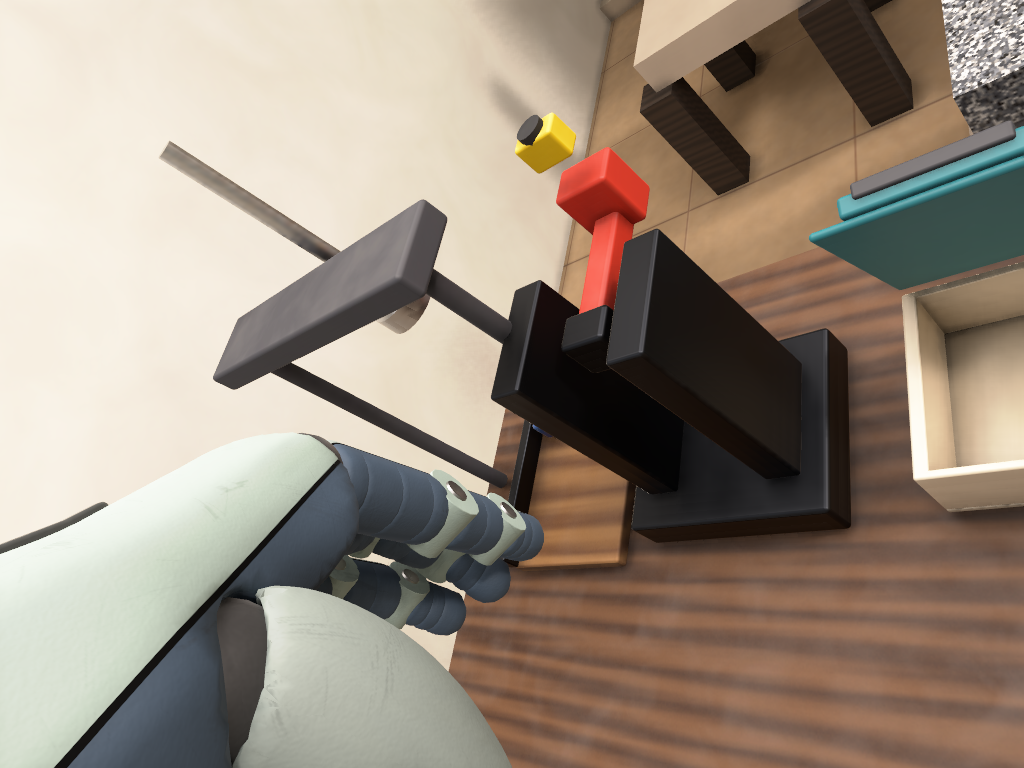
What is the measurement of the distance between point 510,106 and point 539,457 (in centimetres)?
204.2

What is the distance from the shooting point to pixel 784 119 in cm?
209.5

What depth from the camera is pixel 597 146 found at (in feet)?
9.145

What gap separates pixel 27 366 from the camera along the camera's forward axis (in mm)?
1388

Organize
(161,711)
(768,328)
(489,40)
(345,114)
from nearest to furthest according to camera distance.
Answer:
(161,711) → (768,328) → (345,114) → (489,40)

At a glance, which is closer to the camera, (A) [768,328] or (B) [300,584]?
(B) [300,584]

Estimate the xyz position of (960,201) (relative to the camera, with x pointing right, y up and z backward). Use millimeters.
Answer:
(241, 98, -394)

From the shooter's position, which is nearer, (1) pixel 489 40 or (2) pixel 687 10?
(2) pixel 687 10

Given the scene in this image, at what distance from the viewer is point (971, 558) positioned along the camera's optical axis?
0.482m

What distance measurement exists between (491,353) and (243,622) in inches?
85.57

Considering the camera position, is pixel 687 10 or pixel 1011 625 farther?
pixel 687 10

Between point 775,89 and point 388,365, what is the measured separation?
4.623ft

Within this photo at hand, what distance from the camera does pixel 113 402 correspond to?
1.478m

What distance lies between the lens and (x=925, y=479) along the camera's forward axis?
1.529 feet

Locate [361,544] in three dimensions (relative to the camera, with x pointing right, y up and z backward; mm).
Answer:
(-32, -34, -157)

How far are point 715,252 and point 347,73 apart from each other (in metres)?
1.163

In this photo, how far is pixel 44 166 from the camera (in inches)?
58.44

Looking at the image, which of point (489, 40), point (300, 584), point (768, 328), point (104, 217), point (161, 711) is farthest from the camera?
point (489, 40)

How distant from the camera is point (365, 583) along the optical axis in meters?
0.166

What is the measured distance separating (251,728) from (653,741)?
23.30 inches

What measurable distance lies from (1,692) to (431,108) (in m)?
2.419

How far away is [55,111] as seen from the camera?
1522mm

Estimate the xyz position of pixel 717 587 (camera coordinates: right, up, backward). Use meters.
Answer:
(0.171, -0.169, -0.607)
